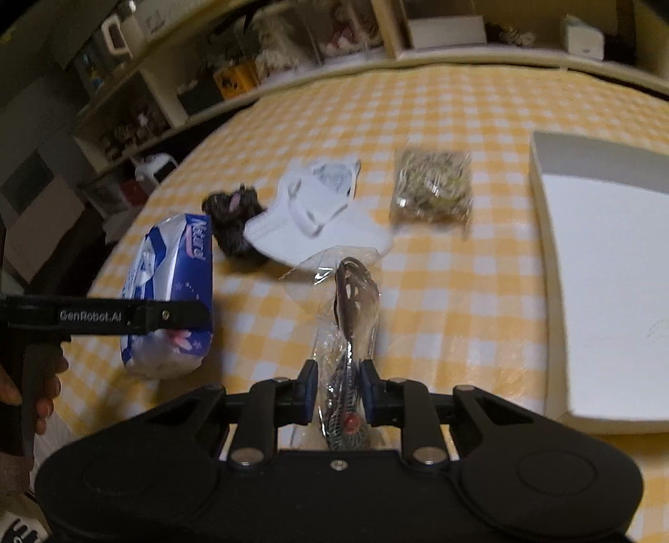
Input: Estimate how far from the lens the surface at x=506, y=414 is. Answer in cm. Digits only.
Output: 7.1
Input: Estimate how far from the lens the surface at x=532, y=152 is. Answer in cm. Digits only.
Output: 22.8
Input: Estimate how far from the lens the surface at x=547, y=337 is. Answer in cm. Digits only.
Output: 17.9
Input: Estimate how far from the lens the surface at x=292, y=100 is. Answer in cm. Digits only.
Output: 55.0
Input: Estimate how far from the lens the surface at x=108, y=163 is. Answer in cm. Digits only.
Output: 107.0
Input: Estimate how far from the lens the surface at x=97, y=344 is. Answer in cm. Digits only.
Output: 30.2
